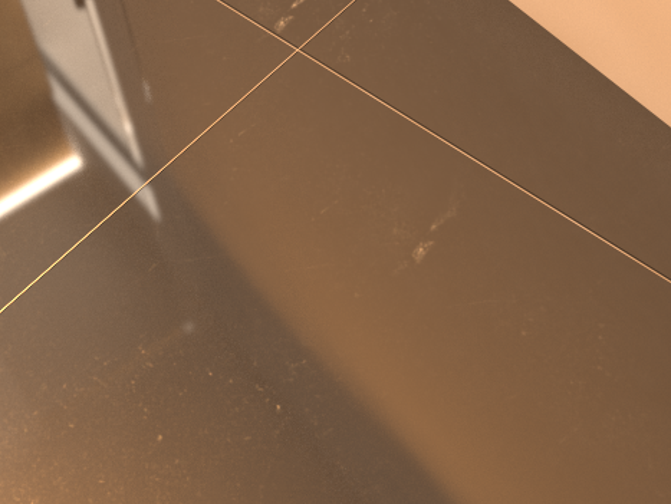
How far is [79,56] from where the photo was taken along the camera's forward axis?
212 cm

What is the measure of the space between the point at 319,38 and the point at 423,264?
18.8 inches

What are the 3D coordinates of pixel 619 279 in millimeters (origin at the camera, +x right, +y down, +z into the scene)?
(398, 37, 1828)

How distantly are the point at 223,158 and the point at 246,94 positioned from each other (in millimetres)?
134

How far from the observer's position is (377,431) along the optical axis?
1721mm

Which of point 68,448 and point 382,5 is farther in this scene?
point 382,5

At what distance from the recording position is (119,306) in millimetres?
1850

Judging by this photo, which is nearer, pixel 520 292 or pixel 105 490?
pixel 105 490

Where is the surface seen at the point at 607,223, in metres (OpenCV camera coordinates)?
(0.39, -0.04, 1.88)

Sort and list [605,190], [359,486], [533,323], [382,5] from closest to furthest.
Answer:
[359,486], [533,323], [605,190], [382,5]

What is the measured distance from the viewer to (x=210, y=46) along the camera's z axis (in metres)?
2.12

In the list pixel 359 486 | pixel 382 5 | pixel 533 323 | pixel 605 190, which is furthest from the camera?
pixel 382 5

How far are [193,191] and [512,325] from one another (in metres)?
0.53

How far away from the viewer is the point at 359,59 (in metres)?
2.08

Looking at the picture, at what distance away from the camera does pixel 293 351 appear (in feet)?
5.88

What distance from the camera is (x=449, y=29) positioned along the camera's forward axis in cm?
210

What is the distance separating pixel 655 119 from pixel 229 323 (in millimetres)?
726

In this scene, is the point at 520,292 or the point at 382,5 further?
the point at 382,5

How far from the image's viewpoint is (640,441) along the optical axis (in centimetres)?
169

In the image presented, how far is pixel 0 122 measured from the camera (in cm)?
205

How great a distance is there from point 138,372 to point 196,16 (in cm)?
68

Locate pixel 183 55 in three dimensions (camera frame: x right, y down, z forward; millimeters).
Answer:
(-255, -330, 2111)

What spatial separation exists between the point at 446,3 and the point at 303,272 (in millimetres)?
573
